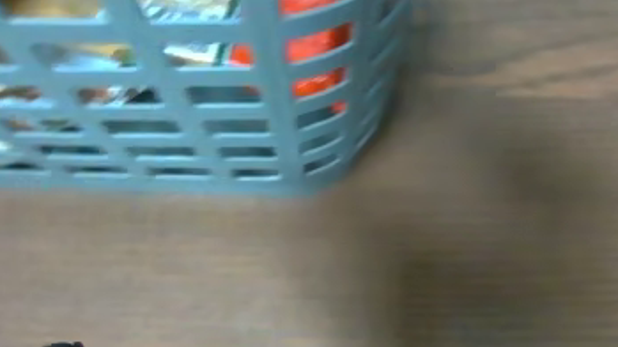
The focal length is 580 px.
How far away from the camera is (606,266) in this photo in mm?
272

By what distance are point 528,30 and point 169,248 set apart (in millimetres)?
247

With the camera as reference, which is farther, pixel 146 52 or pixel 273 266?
pixel 273 266

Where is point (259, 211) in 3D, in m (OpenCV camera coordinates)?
(-0.024, 0.020, 0.305)

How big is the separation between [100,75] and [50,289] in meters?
0.15

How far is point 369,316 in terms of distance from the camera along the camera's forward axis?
274 millimetres

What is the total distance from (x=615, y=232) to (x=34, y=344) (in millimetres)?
290

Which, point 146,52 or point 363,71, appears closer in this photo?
point 146,52

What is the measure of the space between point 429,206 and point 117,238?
160 mm

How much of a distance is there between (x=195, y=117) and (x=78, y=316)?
0.458 ft

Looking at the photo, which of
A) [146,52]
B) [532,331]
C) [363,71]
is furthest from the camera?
[532,331]

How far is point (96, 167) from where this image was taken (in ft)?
0.89

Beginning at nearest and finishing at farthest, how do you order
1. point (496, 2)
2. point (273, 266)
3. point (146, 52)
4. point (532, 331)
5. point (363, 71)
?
point (146, 52)
point (363, 71)
point (532, 331)
point (273, 266)
point (496, 2)

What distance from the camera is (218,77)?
18.0cm

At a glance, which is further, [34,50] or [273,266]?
[273,266]

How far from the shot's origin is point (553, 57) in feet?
1.10

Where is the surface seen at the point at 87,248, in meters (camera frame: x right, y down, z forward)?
(-0.109, 0.038, 0.304)

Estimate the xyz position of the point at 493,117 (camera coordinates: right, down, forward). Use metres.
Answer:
(0.106, -0.032, 0.319)

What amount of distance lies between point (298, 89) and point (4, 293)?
7.62 inches

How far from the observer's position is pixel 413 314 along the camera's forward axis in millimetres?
272

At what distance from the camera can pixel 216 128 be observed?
0.722 ft

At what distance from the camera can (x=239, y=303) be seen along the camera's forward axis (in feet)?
0.93

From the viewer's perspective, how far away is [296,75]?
0.591ft
